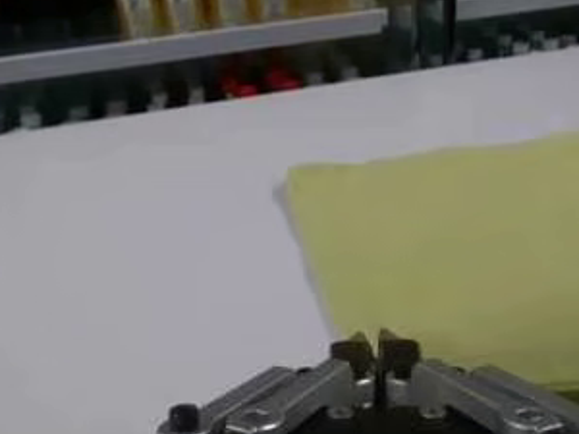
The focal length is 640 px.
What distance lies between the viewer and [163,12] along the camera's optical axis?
0.997 metres

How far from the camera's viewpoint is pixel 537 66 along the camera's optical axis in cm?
55.2

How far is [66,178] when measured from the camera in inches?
17.81

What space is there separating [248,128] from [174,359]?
0.245m

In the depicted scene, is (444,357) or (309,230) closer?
(444,357)

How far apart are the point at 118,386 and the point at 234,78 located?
0.911 metres

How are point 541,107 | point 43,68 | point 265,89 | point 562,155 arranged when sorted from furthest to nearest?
point 265,89
point 43,68
point 541,107
point 562,155

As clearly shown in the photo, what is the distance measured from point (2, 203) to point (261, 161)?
0.565 feet

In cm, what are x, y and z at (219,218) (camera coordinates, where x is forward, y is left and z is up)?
(38.8, 4.2, -0.1)

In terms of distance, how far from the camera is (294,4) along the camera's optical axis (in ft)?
3.371

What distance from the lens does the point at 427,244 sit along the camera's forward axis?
0.338 m

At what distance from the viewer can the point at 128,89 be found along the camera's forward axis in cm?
122.8

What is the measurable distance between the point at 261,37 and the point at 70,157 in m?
0.595

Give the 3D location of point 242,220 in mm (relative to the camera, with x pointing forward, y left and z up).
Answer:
(383, 27, -2)

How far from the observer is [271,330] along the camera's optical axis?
0.977 ft

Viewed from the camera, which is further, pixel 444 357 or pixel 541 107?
pixel 541 107

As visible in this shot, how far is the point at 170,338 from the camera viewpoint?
0.301m

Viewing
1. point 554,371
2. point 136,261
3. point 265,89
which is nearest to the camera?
point 554,371

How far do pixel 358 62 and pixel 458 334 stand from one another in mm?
1024

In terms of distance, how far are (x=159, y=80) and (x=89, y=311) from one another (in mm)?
966

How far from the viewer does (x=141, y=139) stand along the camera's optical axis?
1.621 feet

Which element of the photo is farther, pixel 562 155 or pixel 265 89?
pixel 265 89

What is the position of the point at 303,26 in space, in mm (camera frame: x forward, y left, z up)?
(1014, -24, 307)
